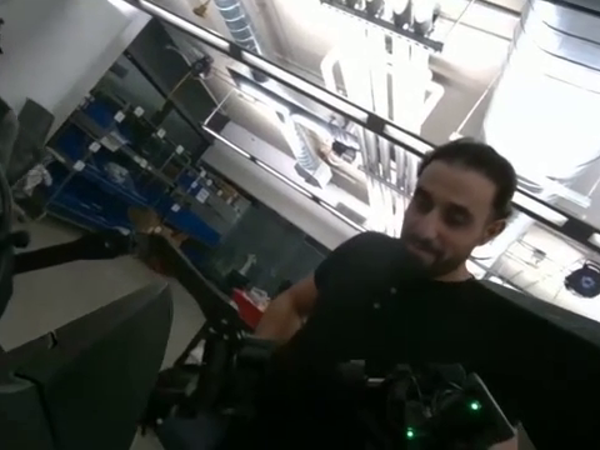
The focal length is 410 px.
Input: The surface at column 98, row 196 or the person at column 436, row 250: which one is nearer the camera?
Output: The person at column 436, row 250.
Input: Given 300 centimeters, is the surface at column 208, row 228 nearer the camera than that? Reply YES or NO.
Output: NO.
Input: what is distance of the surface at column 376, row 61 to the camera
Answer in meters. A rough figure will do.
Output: 2.72 meters.
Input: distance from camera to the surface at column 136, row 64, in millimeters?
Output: 5204 millimeters.
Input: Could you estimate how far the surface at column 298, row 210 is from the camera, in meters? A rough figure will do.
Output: 5.72 meters.
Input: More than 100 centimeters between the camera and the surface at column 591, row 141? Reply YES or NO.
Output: YES.
